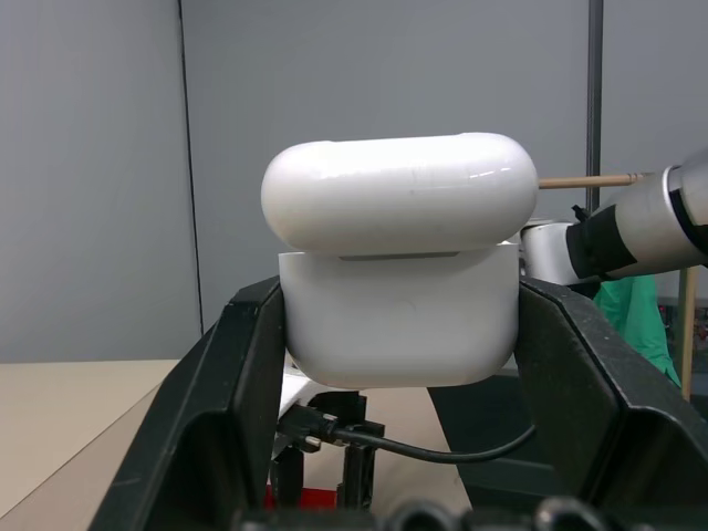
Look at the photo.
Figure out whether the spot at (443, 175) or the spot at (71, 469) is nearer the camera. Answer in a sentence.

Of the spot at (71, 469) and the spot at (443, 175), the lower depth value goes to the spot at (443, 175).

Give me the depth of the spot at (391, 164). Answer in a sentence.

The distance between the lens and the spot at (391, 164) is 3 inches.

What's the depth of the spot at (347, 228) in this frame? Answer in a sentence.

In this image, the depth of the spot at (347, 228) is roughly 3 inches.

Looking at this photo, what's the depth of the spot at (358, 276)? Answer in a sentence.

In this image, the depth of the spot at (358, 276) is roughly 4 inches.

